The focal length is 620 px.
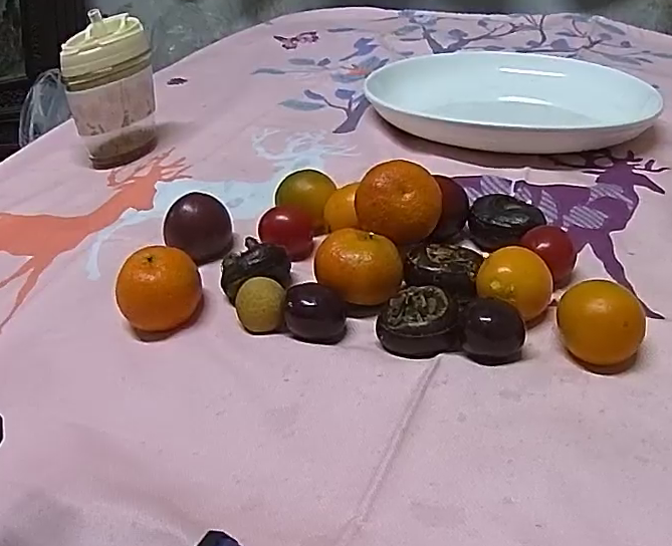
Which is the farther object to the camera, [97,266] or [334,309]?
[97,266]

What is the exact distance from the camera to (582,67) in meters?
0.571

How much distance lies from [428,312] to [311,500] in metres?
0.097

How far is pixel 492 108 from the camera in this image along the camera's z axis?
0.533 metres

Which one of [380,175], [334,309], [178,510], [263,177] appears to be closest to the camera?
[178,510]

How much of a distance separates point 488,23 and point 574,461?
77.1 centimetres

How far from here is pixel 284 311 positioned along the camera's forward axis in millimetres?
286

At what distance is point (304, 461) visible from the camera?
224 millimetres

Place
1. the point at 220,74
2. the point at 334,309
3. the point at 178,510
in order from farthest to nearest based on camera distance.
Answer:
the point at 220,74 → the point at 334,309 → the point at 178,510

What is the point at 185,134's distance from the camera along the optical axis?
0.560 meters

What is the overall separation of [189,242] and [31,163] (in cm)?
32.3

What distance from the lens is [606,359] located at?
0.785 feet

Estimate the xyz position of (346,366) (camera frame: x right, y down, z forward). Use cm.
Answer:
(0.4, 4.0, 26.6)

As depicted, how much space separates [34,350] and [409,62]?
437 millimetres

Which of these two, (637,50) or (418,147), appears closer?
(418,147)

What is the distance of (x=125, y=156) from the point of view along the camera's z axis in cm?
53.6

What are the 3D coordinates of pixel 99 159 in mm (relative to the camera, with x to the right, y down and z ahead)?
(-219, -107, 533)

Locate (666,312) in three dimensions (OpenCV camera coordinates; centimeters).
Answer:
(16.1, 1.7, 27.3)

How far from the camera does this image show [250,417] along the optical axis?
0.816 ft

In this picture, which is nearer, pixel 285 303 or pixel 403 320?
pixel 403 320

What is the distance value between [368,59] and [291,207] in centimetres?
41.1

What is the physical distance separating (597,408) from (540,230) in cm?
11.3

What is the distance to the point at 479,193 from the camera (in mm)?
395
